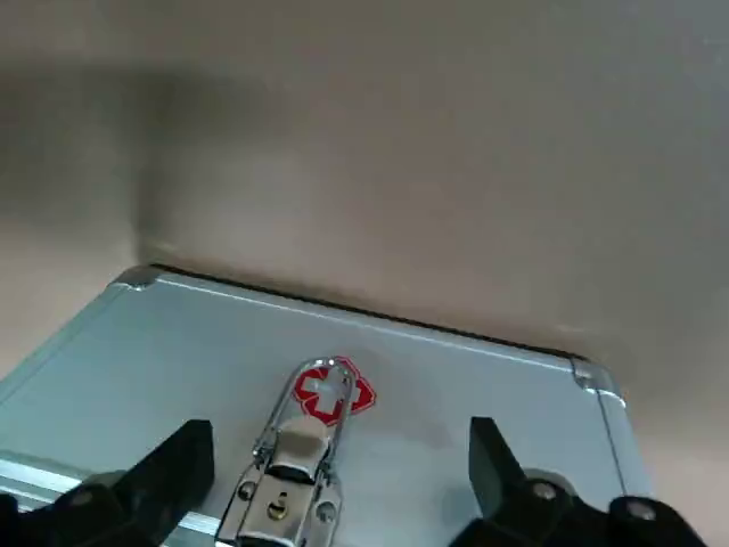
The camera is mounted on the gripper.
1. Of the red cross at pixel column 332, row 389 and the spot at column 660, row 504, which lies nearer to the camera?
the spot at column 660, row 504
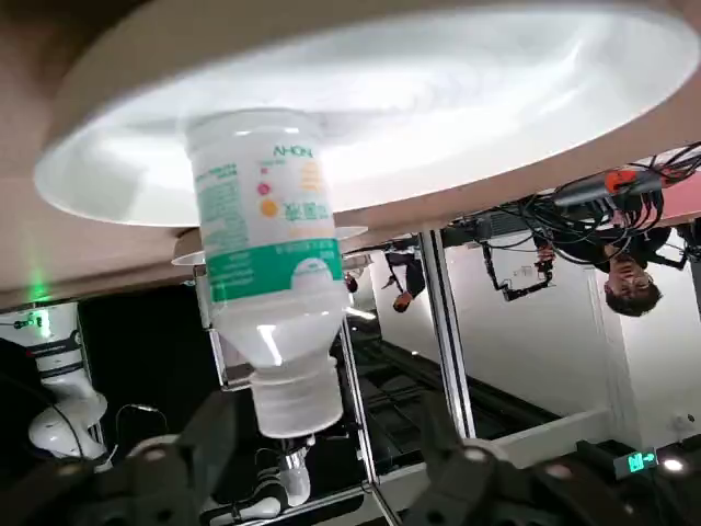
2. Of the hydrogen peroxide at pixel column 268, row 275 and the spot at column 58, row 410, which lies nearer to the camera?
the hydrogen peroxide at pixel column 268, row 275
